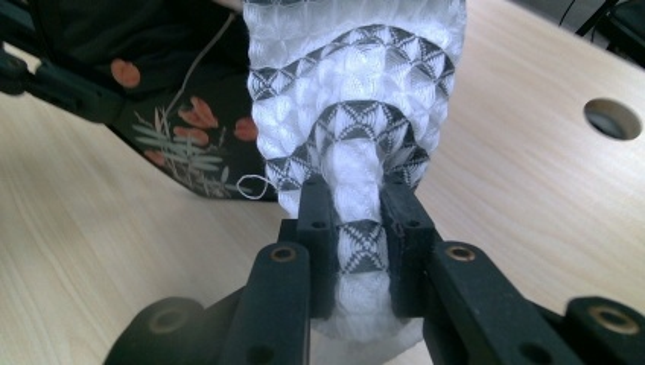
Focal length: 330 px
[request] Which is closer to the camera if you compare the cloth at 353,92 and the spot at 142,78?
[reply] Comparing the cloth at 353,92 with the spot at 142,78, the nearer to the camera is the cloth at 353,92.
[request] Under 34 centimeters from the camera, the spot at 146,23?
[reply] yes
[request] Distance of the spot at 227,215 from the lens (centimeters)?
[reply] Relative to the camera, the spot at 227,215 sits at a depth of 25.8 centimeters.
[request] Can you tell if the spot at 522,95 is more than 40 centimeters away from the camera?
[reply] no
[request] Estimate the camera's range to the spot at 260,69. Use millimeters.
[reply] In this image, the depth of the spot at 260,69 is roughly 117 millimeters.
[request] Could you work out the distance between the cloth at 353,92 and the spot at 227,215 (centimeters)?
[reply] A string stretched from the cloth at 353,92 to the spot at 227,215 would measure 19.1 centimeters.
